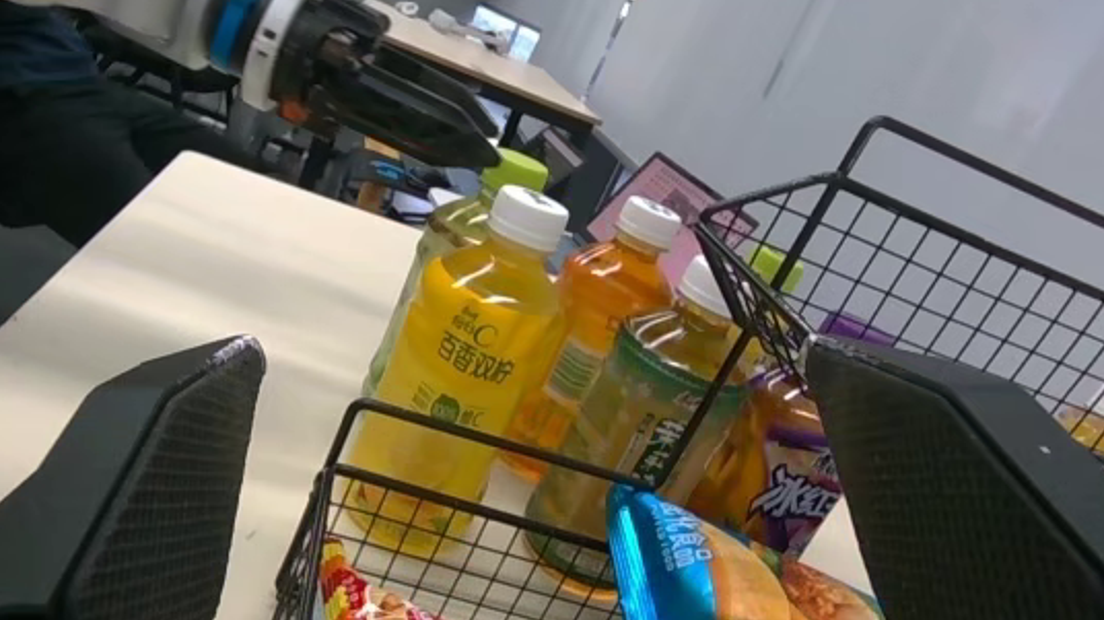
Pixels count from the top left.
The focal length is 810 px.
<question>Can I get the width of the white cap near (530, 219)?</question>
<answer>3.0 cm</answer>
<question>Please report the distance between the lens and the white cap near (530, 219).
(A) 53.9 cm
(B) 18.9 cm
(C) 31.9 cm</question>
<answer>C</answer>
